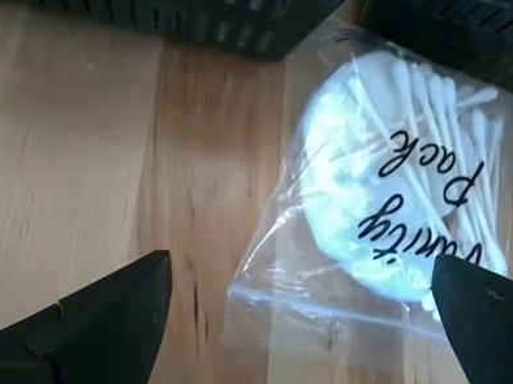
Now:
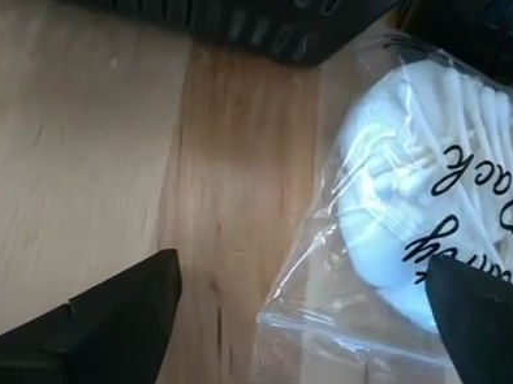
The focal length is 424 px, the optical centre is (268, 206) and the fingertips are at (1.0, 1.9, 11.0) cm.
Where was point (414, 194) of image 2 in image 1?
[365, 176]
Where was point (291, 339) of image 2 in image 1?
[260, 308]
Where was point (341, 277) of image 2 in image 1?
[305, 253]
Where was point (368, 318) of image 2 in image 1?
[330, 288]
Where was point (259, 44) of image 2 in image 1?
[224, 44]
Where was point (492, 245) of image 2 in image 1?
[441, 219]
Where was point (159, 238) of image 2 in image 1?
[139, 226]
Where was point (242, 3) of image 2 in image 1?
[203, 9]
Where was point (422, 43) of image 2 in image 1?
[372, 37]
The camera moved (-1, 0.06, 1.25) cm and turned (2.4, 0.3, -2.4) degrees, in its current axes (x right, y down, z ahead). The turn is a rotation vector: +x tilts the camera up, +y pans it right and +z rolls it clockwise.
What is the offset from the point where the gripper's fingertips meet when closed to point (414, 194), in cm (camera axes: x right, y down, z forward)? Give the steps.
Same point in image 1: (365, 176)
Lens distortion: small
With the camera's turn undone = (365, 176) rotated by (-2.4, -0.3, 2.4) degrees = (363, 198)
Parallax in x = 363 - 414 = -51 px
Pixels from centre = 363 - 268 = 95 px
Depth = (focal length * move right - pixels from centre * move ahead) / parallax = (424 * (-1) - 95 * 1.25) / (-51) = (-424 - 118.75) / (-51) = -542.75 / (-51) = 10.6 cm
Right of the camera = (x - centre x) * depth / focal length = (414 - 268) * 10.6 / 424 = 3.6 cm
Down from the camera = (y - centre y) * depth / focal length = (194 - 206) * 10.6 / 424 = -0.3 cm
Offset = (right, down, depth) - fingertips = (3.6, -0.3, 10.6) - (1.0, 1.9, 11.0) = (2.6, -2.2, -0.4) cm
Between the fingers? no
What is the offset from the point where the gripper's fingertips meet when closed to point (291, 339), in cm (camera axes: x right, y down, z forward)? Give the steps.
Same point in image 1: (260, 308)
Lens distortion: small
With the camera's turn undone = (260, 308) rotated by (-2.4, -0.3, 2.4) degrees = (253, 327)
Parallax in x = 253 - 291 = -38 px
Pixels from centre = 253 - 268 = -15 px
Depth = (focal length * move right - pixels from centre * move ahead) / parallax = (424 * (-1) - (-15) * 1.25) / (-38) = (-424 - (-18.75)) / (-38) = -405.25 / (-38) = 10.7 cm
Right of the camera = (x - centre x) * depth / focal length = (291 - 268) * 10.7 / 424 = 0.6 cm
Down from the camera = (y - centre y) * depth / focal length = (339 - 206) * 10.7 / 424 = 3.4 cm
Offset = (right, down, depth) - fingertips = (0.6, 3.4, 10.7) - (1.0, 1.9, 11.0) = (-0.4, 1.5, -0.3) cm
Between the fingers? maybe
